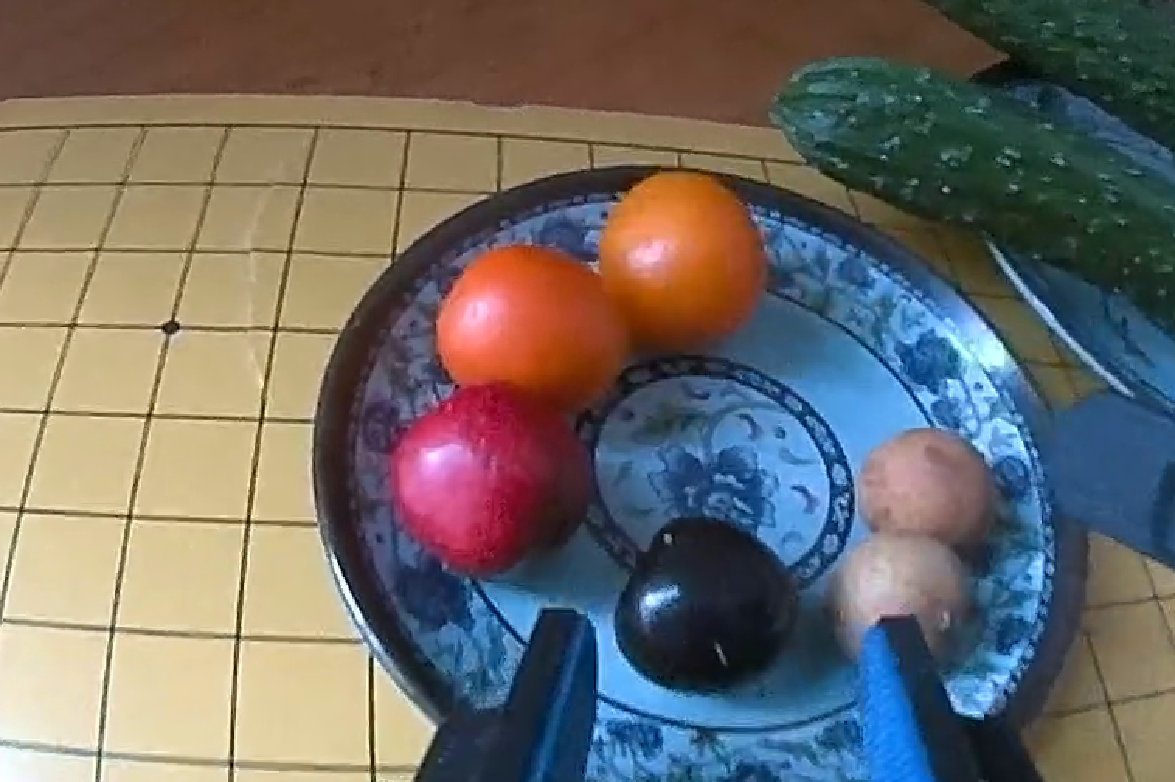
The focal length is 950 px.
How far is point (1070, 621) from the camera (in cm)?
17.0
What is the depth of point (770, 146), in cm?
26.0
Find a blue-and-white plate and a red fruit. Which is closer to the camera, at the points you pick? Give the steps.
Blue-and-white plate: pixel (859, 348), depth ≈ 21.4 cm
Red fruit: pixel (489, 474), depth ≈ 13.9 cm
Depths: 13.9 < 21.4
Answer: red fruit
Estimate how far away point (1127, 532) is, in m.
0.119
